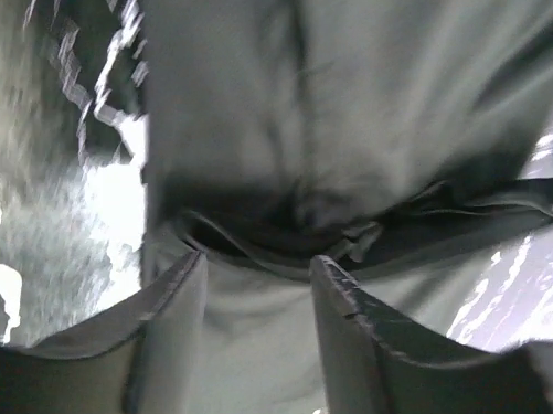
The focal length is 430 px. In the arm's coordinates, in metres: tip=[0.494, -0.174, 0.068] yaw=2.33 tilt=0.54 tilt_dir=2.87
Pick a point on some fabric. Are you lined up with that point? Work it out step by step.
Fabric: at (333, 76)
Spot straight below the gripper: (207, 193)
Error right in the picture: about 0.058 m
Error up in the picture: about 0.043 m
Picture right, in the arm's axes = (cos(yaw), sin(yaw)) = (cos(2.33), sin(2.33)) = (-0.688, 0.725)
Picture up, in the arm's axes = (-sin(yaw), cos(yaw)) = (-0.725, -0.688)
Move = error right * picture right + error up * picture up = 0.058 * (-0.688, 0.725) + 0.043 * (-0.725, -0.688) = (-0.071, 0.012) m
New position = tip + move = (0.494, -0.174) + (-0.071, 0.012) = (0.423, -0.162) m
Distance to move = sqrt((-0.071)^2 + 0.012^2) = 0.072 m
Lined up (within 0.02 m)? 0.072 >= 0.02, so no
